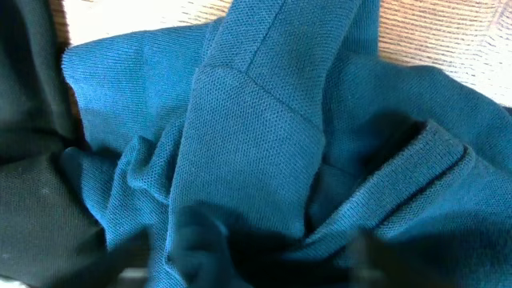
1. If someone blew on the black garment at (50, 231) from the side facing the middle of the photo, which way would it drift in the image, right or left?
Left.
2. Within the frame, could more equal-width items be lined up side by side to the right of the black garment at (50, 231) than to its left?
Yes.
